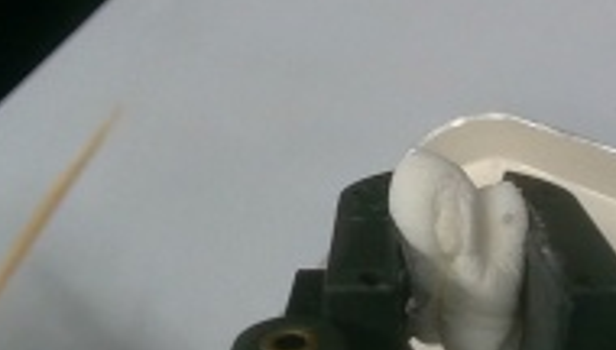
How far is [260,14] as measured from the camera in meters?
0.397

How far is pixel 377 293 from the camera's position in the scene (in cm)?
7.7

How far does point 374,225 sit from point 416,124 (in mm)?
206

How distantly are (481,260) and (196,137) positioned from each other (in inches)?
11.08

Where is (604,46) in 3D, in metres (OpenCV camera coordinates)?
(0.118, -0.051, 0.271)

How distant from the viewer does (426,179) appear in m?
0.095

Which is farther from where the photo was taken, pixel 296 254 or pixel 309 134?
pixel 309 134

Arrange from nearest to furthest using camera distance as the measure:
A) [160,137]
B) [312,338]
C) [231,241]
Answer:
[312,338] → [231,241] → [160,137]

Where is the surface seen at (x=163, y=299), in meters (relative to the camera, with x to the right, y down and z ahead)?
(-0.060, 0.053, 0.303)

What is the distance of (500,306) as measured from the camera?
88 millimetres

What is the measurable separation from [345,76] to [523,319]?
25.3 centimetres

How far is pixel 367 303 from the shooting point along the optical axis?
77 millimetres

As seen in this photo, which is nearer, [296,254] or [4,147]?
[296,254]

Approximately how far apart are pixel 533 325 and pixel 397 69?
0.245 meters

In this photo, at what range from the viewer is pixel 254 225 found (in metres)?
0.304

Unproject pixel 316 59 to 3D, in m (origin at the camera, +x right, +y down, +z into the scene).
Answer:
(0.005, -0.056, 0.351)

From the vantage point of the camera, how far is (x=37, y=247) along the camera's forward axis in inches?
14.40

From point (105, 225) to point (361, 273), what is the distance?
290 mm

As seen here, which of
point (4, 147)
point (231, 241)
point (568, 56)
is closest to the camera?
point (568, 56)

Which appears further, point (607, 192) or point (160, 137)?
point (160, 137)

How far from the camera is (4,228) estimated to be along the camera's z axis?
0.390 m

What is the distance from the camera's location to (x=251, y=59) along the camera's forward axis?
37.6 cm
